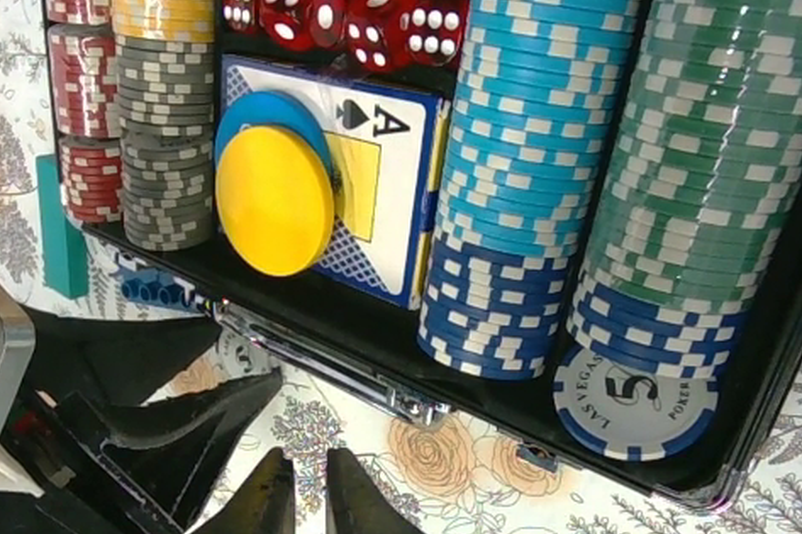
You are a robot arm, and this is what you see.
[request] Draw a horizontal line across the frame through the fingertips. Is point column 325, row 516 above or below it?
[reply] Below.
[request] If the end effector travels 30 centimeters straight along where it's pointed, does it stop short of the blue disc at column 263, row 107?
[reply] No.
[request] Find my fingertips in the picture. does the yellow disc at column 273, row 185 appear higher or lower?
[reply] Higher.
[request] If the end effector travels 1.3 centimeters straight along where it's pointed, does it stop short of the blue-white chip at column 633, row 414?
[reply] Yes.
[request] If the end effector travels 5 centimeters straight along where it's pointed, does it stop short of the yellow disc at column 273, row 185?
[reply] Yes.
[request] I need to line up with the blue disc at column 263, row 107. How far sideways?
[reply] Left: 1.6 centimeters.
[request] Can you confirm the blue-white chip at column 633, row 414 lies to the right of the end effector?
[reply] Yes.
